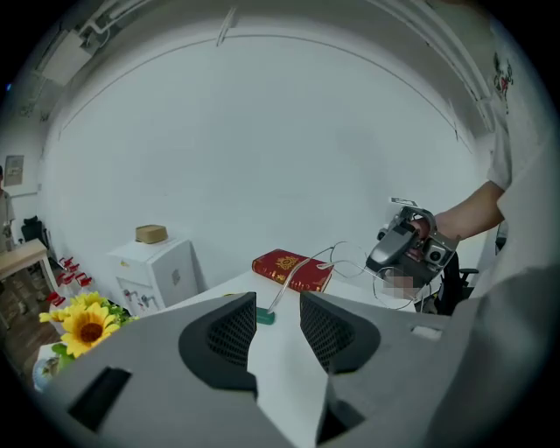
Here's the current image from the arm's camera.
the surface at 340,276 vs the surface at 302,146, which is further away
The surface at 340,276

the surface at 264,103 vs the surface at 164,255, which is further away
The surface at 264,103

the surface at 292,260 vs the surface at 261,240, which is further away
The surface at 261,240

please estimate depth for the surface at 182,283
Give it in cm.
~55.4 centimeters

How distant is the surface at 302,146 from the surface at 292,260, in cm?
~53.2 centimeters

